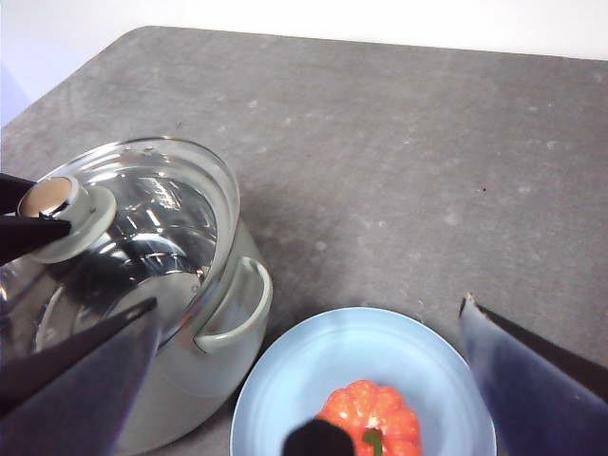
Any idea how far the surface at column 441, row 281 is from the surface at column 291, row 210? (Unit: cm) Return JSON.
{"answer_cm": 19.4}

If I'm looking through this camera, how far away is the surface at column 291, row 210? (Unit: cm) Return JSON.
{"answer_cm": 51.6}

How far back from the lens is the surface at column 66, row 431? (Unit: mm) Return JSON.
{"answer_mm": 85}

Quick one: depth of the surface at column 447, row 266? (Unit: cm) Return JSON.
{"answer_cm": 43.0}

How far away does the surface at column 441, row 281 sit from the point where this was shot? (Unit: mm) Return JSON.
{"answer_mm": 421}

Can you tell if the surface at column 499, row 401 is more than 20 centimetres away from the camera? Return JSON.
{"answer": false}

